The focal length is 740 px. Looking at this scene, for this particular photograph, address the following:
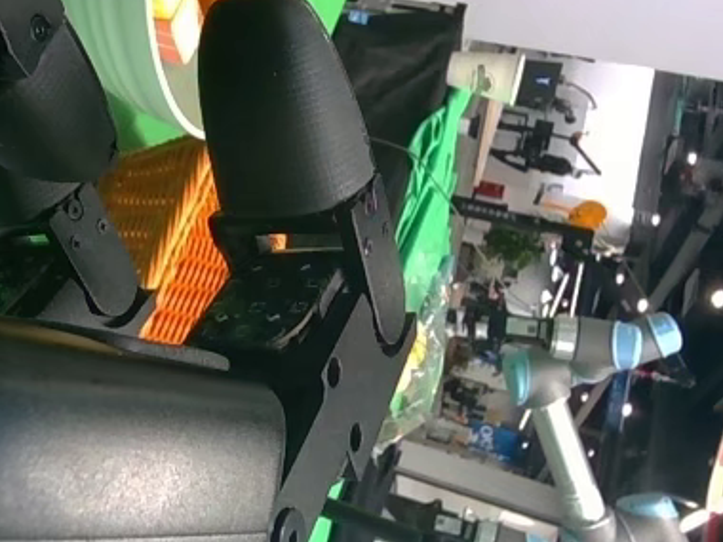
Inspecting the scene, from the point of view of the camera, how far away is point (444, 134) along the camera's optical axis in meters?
1.20

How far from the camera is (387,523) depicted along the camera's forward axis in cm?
89.4

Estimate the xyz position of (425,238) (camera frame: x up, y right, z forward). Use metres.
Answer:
(0.051, 0.096, 1.170)

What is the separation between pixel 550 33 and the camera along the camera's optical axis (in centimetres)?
251.2

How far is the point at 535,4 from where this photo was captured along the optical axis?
242.7 cm

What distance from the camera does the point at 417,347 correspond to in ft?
3.47

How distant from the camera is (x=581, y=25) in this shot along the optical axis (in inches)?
96.40

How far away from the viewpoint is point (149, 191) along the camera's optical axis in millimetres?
386

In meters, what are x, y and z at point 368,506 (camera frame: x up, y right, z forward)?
(-0.358, 0.008, 1.139)

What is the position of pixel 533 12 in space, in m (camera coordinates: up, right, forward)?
(0.846, 0.556, 2.461)

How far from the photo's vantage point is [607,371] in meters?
1.20

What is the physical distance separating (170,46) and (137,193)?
0.261ft

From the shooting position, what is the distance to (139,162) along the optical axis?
1.336ft

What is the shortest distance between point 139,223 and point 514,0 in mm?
2323
